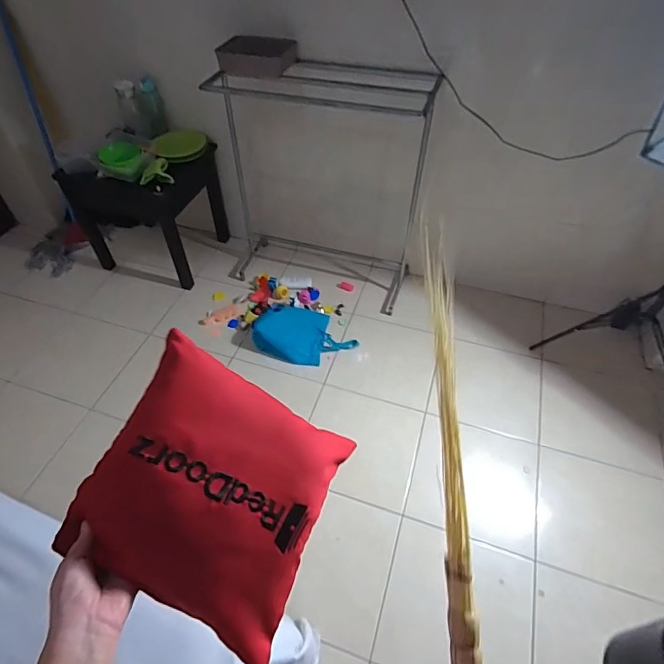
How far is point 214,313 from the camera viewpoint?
6.188ft

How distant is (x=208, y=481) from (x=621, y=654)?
4.085 feet

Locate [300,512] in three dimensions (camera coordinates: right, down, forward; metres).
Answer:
(-0.035, 0.198, 0.463)

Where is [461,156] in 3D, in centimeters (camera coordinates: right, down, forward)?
(49.3, -67.1, 169.4)

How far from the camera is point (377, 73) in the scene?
1.45 m

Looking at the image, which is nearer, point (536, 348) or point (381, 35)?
point (381, 35)

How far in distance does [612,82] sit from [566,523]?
133.9 cm

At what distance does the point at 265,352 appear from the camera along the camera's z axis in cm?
174.8

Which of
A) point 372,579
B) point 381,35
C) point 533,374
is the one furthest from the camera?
point 533,374

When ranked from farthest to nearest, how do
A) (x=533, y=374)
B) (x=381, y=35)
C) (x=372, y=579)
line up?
(x=533, y=374), (x=381, y=35), (x=372, y=579)

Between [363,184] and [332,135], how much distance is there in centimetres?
25.1

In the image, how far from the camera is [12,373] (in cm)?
176.8

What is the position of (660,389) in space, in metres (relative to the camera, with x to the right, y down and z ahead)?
(1.122, 0.200, 1.514)

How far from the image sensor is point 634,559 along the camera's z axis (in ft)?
4.26

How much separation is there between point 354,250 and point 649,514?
5.011 feet

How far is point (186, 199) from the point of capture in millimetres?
1843

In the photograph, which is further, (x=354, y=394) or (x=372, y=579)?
(x=354, y=394)

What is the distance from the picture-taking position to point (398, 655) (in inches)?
43.04

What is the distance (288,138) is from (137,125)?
0.66 meters

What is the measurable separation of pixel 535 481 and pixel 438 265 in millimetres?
934

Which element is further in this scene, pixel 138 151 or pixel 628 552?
pixel 138 151

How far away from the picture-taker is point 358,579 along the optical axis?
48.54 inches

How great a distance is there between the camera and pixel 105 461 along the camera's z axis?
416mm
